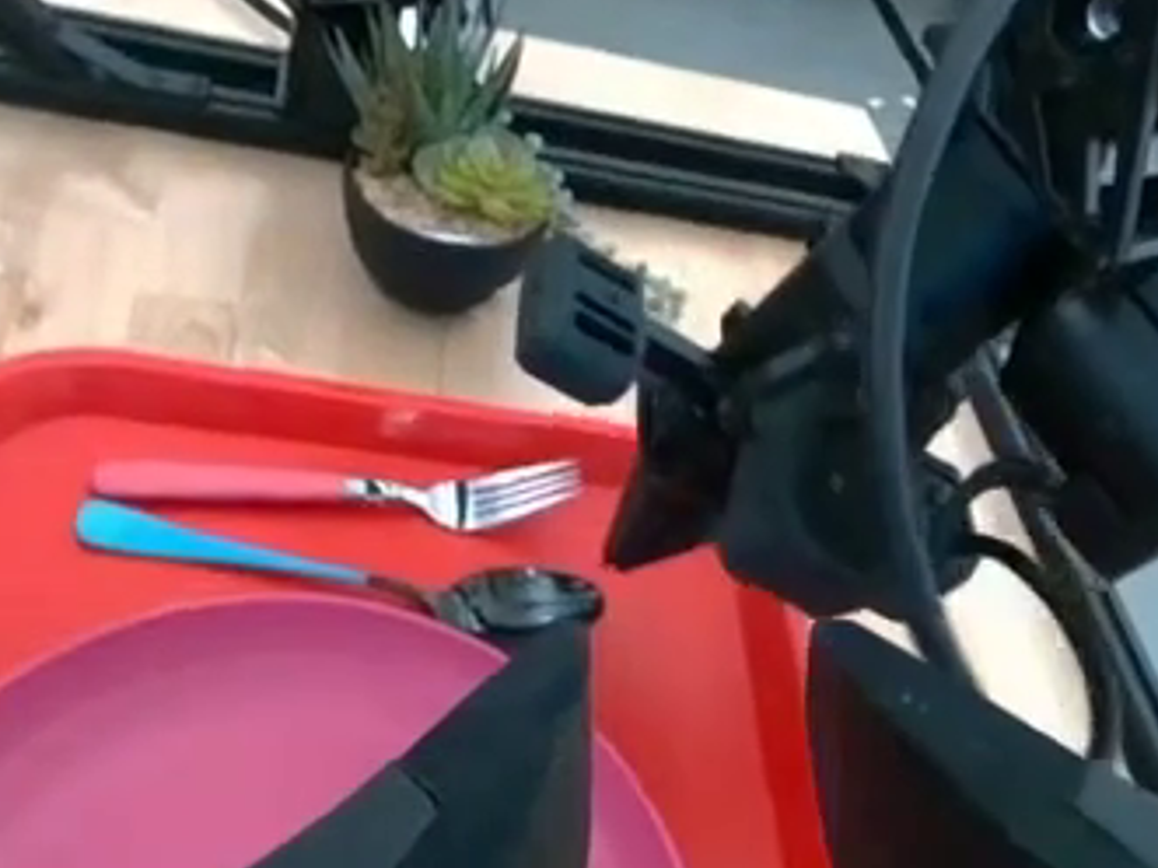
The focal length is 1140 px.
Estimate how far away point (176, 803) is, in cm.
35.4
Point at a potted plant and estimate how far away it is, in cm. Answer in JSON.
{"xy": [453, 190], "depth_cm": 51.1}
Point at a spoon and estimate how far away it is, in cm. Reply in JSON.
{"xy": [516, 600], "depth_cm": 43.0}
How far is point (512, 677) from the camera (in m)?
0.092
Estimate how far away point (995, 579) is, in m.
0.539
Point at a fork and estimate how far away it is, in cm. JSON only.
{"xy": [484, 502], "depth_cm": 47.4}
